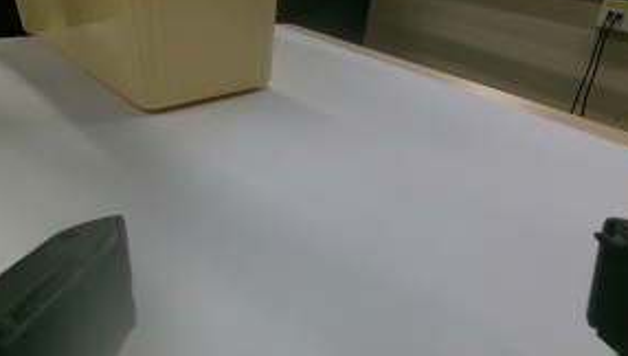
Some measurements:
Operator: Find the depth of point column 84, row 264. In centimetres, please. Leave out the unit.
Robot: 7.2
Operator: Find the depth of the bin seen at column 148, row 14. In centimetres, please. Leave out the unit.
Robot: 35.1
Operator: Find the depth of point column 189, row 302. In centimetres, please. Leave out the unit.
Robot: 21.1
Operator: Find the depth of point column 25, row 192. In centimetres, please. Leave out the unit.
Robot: 28.2
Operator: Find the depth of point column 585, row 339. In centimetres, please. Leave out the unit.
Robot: 20.3
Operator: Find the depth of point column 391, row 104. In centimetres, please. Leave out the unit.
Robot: 43.5
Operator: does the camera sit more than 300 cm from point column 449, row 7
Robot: no
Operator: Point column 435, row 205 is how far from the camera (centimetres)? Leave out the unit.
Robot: 29.0
